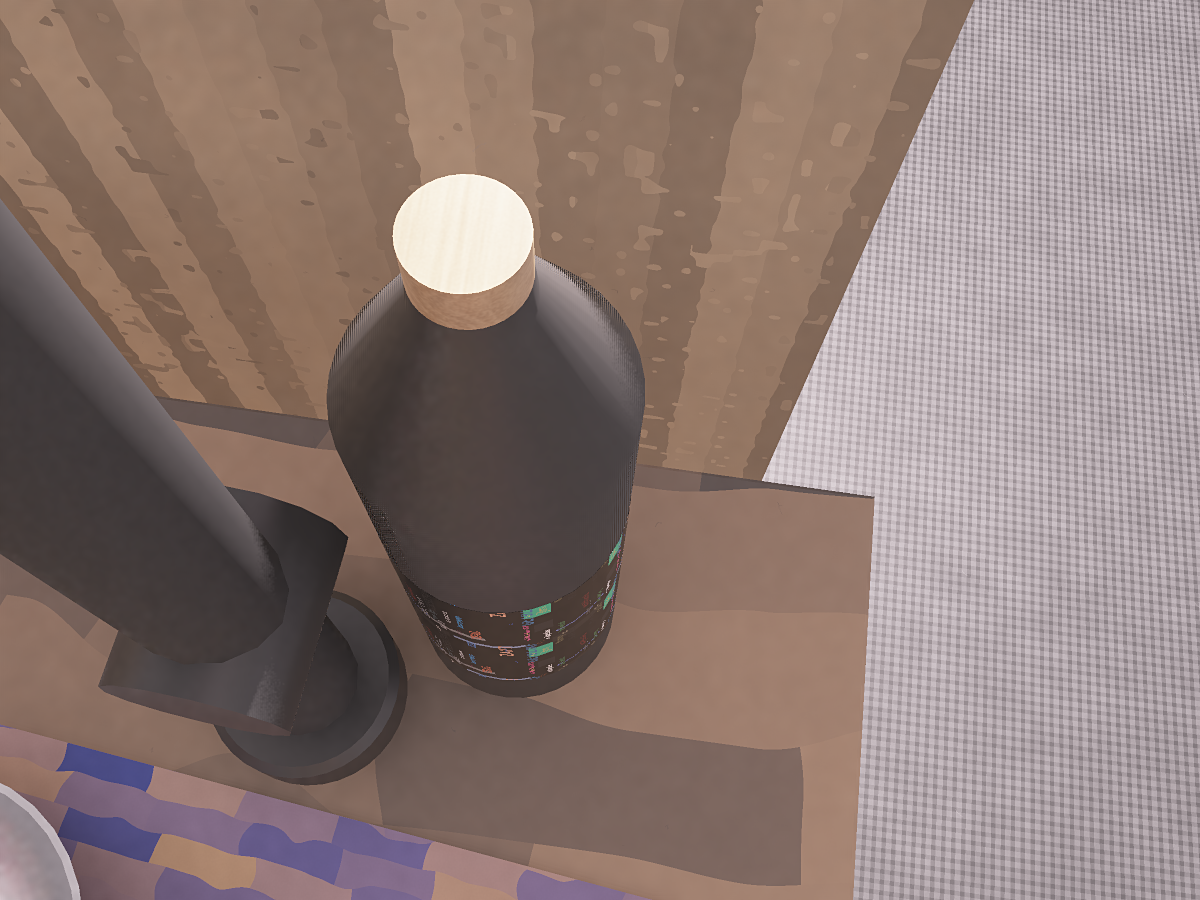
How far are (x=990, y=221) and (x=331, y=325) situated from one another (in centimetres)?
114.1

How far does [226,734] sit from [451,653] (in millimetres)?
101

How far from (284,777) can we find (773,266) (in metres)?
0.469

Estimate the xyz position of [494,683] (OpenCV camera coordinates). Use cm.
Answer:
(-4.5, 9.9, 49.3)

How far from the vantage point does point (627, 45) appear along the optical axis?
604mm

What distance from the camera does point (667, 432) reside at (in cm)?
106.2

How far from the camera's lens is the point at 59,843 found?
18.01 inches

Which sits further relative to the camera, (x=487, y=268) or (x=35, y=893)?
(x=35, y=893)

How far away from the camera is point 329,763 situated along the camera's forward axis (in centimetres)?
47.4

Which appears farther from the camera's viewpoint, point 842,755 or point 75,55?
point 75,55

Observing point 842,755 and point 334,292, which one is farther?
point 334,292

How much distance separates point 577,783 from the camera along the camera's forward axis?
507 mm

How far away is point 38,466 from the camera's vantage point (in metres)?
0.210

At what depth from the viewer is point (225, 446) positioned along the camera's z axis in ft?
1.842

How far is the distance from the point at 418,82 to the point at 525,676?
35.7 centimetres

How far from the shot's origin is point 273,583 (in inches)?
13.66

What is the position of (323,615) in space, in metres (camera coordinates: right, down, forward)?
(-0.091, 0.054, 0.382)
